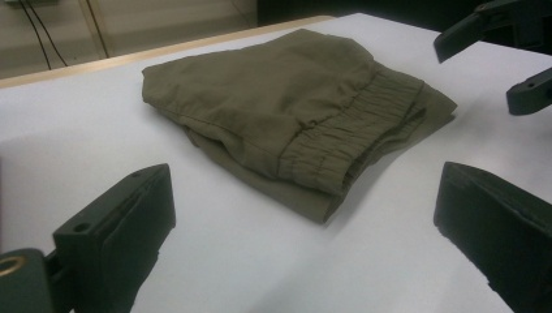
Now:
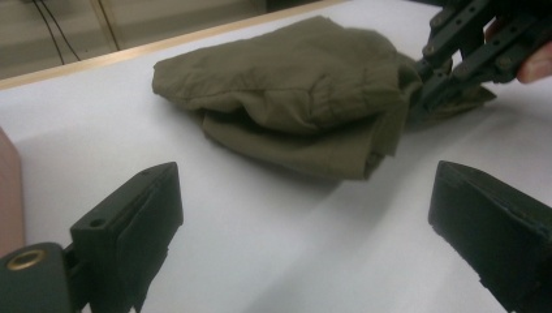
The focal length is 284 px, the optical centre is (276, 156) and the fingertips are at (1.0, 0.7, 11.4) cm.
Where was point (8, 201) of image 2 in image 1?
out of view
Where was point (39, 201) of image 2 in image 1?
[20, 202]
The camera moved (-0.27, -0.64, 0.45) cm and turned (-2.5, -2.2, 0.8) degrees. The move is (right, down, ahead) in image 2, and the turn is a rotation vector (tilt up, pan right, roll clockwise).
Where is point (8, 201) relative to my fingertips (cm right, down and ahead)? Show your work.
In image 1: out of view, so can't triangulate
Estimated depth ≈ 16.7 cm
Right of the camera ≈ -15.9 cm
Down from the camera ≈ 2.7 cm
From the fingertips = (right, down, depth) − fingertips = (-15.9, 2.7, 16.7) − (1.0, 0.7, 11.4) = (-16.9, 2.0, 5.3) cm
Is that point where the fingertips would close? no
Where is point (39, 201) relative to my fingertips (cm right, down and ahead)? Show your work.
In image 1: (20, 202)
Lens distortion: small
With the camera's turn undone = (20, 202) rotated by (2.5, 2.2, -0.8) degrees = (41, 191)
Shift in y = 191 − 201 = -10 px
Pixels from centre = 191 − 156 = 35 px
Depth = (focal length × move down − pixels from centre × move ahead) ÷ shift = (284 × (-0.64) − 35 × 0.45) ÷ (-10) = (-181.76 − 15.75) ÷ (-10) = -197.51 ÷ (-10) = 19.8 cm
Right of the camera ≈ -16.7 cm
Down from the camera ≈ 3.2 cm
From the fingertips = (right, down, depth) − fingertips = (-16.7, 3.2, 19.8) − (1.0, 0.7, 11.4) = (-17.7, 2.5, 8.4) cm
Is that point where the fingertips would close? no
